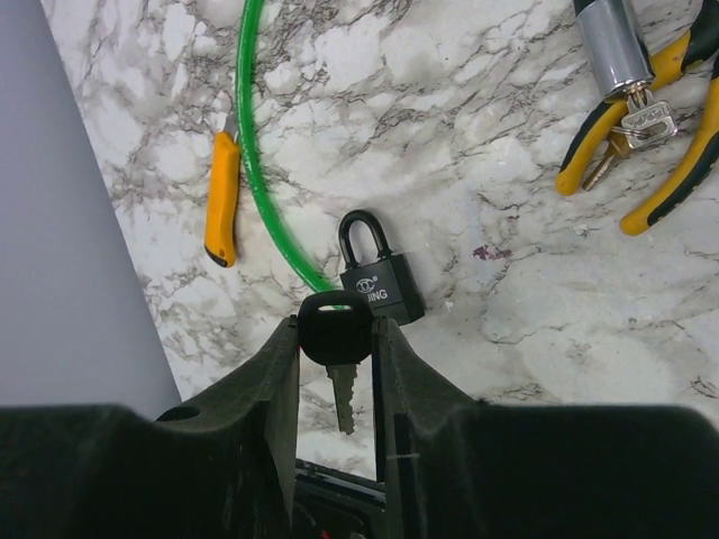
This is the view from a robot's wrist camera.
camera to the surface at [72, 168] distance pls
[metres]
0.611 meters
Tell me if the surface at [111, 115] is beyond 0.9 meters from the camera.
nope
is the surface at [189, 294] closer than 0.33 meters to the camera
nope
